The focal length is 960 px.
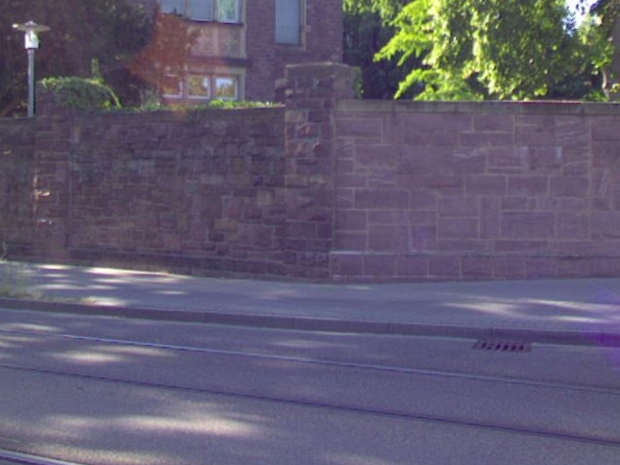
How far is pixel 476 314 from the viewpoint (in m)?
9.91

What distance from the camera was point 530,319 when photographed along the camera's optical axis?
31.5 ft

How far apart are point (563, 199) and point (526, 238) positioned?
680 millimetres

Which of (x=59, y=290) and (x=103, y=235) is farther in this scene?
(x=103, y=235)

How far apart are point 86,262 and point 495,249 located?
20.1 ft

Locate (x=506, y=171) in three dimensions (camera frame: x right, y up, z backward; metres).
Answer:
(2.50, 0.77, -12.30)

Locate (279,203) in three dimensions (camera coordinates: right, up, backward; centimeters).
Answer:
(-41, 39, -1271)

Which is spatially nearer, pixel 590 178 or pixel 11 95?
pixel 590 178

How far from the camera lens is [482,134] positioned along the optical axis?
12.3m

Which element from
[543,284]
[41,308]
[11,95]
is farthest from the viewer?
[11,95]

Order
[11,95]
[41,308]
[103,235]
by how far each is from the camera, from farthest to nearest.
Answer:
[11,95], [103,235], [41,308]

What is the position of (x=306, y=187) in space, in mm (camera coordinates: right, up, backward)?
(-53, 564, -12380)

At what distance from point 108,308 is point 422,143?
441 centimetres

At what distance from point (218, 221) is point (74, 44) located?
34.8 feet

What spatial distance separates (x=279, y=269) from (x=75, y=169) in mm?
4083

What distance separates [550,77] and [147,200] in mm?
13243

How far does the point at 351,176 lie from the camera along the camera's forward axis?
1218 centimetres

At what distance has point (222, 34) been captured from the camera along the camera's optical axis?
119 ft

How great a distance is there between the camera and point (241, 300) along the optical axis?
1108cm

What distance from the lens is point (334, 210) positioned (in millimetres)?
12256

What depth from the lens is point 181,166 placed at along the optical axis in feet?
44.6

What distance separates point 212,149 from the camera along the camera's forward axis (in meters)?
13.3
